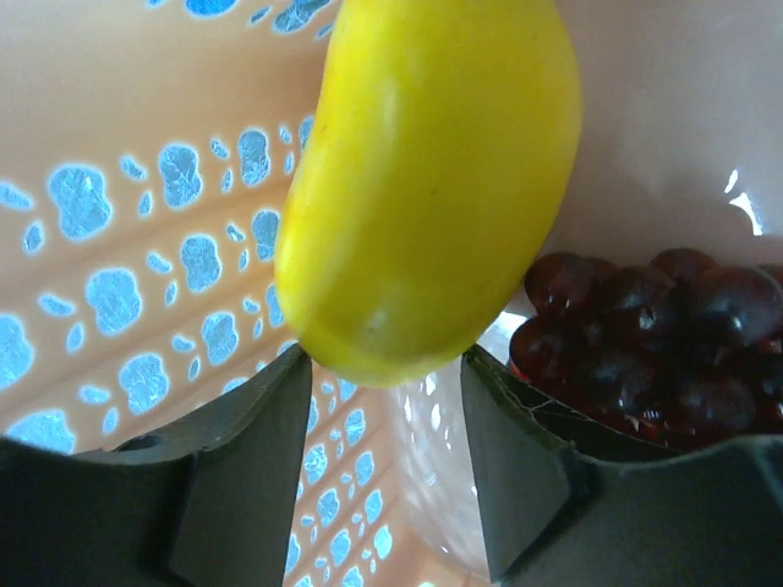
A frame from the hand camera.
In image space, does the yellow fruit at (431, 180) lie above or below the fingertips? Above.
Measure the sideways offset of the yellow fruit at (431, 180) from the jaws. 0.4 inches right.
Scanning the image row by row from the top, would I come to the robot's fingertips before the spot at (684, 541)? Yes.
